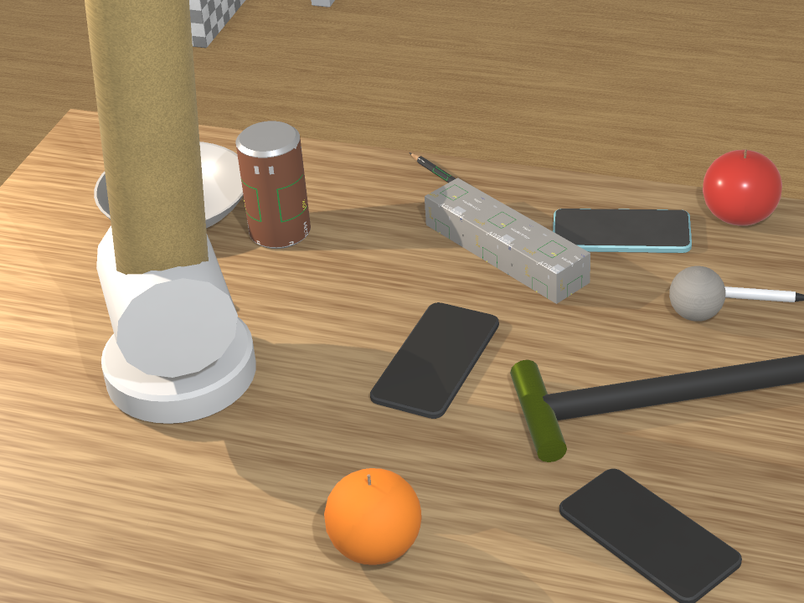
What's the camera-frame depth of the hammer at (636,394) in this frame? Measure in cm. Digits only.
141
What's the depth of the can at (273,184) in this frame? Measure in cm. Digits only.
159
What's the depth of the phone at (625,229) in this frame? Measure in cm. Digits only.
163
